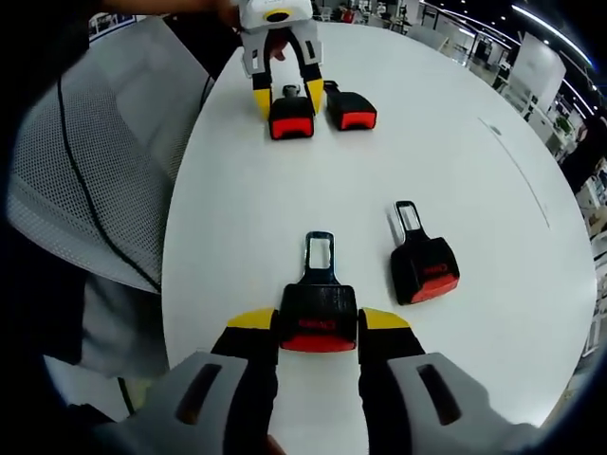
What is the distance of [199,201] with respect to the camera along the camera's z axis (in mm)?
185

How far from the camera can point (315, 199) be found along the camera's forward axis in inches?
7.36

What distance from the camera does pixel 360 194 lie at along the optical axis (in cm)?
19.0

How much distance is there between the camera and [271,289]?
0.485 feet

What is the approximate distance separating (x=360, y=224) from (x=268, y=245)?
0.082 metres

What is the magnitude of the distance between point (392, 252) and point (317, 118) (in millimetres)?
204

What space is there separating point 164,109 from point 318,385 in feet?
1.287

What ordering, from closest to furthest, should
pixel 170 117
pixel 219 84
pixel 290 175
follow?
pixel 290 175 → pixel 170 117 → pixel 219 84

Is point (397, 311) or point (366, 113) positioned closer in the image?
point (397, 311)

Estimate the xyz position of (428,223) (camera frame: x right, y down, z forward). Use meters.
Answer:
(0.118, -0.005, 0.177)

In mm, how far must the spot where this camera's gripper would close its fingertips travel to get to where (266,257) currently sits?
65

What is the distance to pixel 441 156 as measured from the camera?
22.7cm

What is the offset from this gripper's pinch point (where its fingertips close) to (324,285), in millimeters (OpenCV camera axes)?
(6, -23, 6)

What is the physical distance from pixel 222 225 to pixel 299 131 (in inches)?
5.35

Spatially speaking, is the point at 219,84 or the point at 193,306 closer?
the point at 193,306

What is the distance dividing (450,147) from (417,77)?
30.4 cm

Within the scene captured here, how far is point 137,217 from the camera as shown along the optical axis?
14.8 centimetres

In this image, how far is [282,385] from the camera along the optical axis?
0.371 feet

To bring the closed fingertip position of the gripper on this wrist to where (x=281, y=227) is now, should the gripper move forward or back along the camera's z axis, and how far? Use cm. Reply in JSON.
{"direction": "forward", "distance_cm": 4.7}

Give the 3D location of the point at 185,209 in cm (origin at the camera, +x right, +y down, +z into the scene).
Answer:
(-12.9, -1.9, 18.0)

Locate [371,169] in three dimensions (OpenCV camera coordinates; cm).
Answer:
(6.7, -6.5, 20.7)

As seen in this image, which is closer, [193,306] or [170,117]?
[193,306]

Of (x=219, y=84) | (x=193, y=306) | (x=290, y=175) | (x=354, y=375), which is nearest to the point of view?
(x=354, y=375)

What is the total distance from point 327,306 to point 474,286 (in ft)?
0.509

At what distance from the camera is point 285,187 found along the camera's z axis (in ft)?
0.635

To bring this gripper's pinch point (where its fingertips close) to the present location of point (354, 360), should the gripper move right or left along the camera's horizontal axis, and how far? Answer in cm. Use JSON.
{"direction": "right", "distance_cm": 2.8}

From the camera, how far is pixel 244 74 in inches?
14.11
